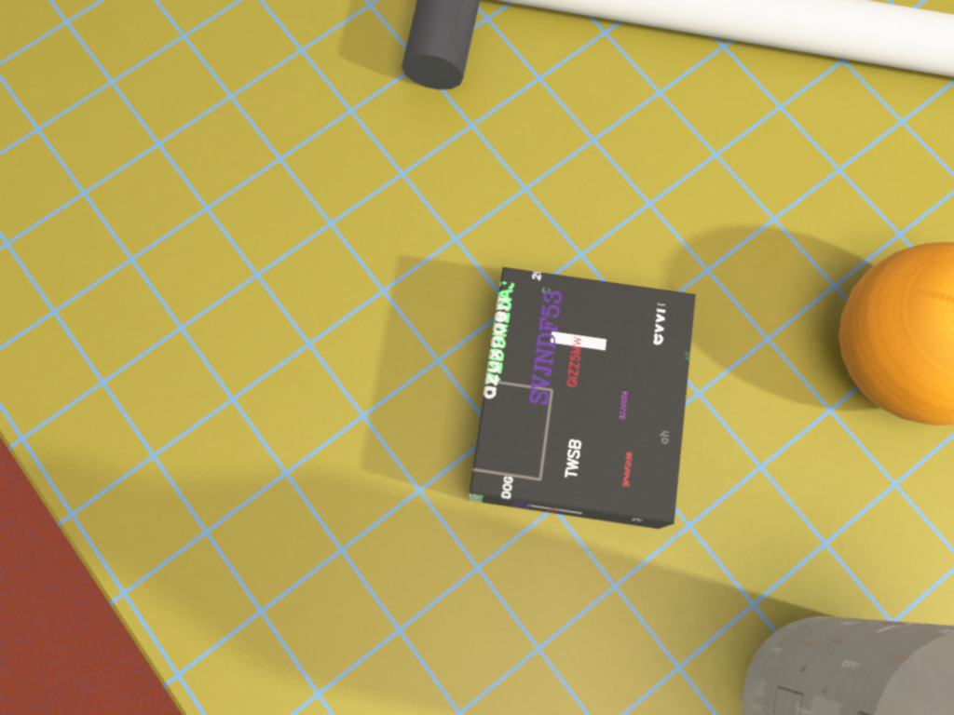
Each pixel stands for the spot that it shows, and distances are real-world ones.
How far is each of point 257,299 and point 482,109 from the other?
0.419ft

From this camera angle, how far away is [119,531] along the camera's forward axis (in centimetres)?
36.1

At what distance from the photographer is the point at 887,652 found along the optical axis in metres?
0.255

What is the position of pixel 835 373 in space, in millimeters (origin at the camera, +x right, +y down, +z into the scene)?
(146, 7, 378)

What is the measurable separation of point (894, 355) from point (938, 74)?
6.00 inches

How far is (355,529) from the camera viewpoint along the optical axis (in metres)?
0.362

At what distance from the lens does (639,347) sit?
0.348 m

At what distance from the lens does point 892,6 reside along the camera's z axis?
1.288ft

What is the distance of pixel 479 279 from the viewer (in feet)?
1.269

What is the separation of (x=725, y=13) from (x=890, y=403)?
7.00 inches

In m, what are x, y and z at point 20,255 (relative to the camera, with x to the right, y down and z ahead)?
(-0.191, -0.043, 0.388)

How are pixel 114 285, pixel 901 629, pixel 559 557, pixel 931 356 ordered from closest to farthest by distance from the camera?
1. pixel 901 629
2. pixel 931 356
3. pixel 559 557
4. pixel 114 285

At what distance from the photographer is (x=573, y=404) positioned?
1.125 ft

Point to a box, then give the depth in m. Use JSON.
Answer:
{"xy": [584, 398], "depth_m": 0.343}

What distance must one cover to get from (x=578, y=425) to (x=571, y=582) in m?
0.064

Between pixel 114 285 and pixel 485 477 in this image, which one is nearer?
pixel 485 477

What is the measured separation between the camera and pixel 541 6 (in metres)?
0.408

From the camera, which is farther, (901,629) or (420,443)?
(420,443)
